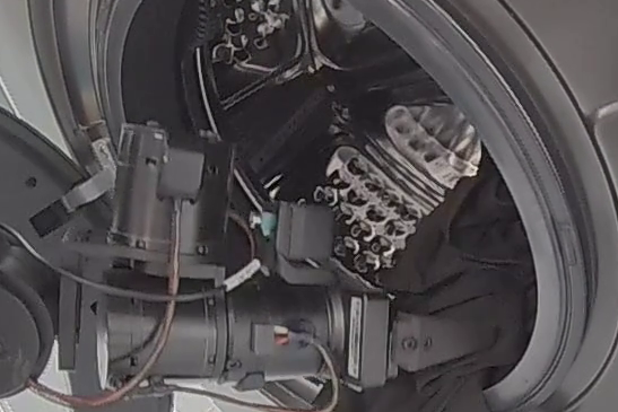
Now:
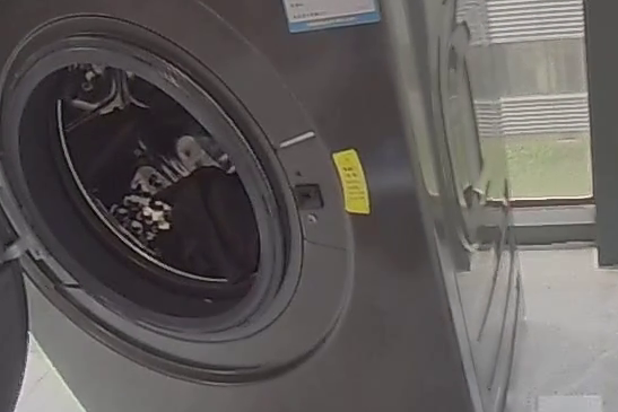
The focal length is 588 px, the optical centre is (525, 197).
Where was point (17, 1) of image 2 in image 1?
out of view
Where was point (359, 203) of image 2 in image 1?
out of view
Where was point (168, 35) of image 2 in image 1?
out of view
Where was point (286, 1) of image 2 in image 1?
out of view
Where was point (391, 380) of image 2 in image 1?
out of view
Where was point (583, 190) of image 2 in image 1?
out of view
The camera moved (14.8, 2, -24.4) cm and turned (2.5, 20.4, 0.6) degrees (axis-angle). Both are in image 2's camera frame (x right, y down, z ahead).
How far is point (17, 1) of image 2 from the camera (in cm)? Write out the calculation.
Same point in image 1: out of view, so can't triangulate
Estimated depth ~ 38.2 cm
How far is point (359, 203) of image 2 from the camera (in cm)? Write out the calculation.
Same point in image 1: out of view, so can't triangulate
Estimated depth ~ 44.9 cm
